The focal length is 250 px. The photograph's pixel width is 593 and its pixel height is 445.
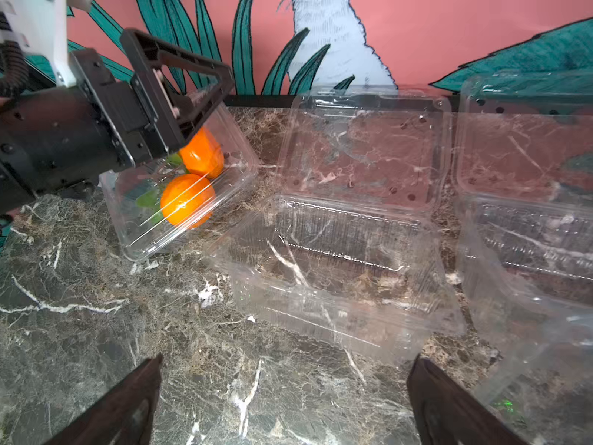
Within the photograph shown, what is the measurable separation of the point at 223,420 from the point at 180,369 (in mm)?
72

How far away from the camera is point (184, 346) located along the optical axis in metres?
0.284

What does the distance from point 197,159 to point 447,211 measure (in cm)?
26.8

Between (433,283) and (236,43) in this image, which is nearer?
(433,283)

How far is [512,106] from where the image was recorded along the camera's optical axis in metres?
0.276

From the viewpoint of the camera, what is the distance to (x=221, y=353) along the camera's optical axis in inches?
10.77

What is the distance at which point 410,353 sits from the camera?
238mm

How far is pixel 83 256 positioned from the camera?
13.72 inches

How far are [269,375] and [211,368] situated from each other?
69 mm

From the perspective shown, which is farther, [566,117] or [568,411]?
[566,117]

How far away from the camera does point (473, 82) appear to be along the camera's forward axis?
28.1 cm

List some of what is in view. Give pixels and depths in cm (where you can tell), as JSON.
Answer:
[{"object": "counter", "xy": [65, 308], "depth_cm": 33.2}, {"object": "clear container", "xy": [132, 234]}]

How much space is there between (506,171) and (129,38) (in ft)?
1.089

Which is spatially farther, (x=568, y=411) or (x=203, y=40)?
(x=203, y=40)

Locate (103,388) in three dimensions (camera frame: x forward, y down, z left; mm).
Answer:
(291, 191, 240)

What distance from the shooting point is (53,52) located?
14.4 centimetres

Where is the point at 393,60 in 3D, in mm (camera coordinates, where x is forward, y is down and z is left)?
(276, -161, -102)

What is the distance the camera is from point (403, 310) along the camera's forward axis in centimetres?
24.9
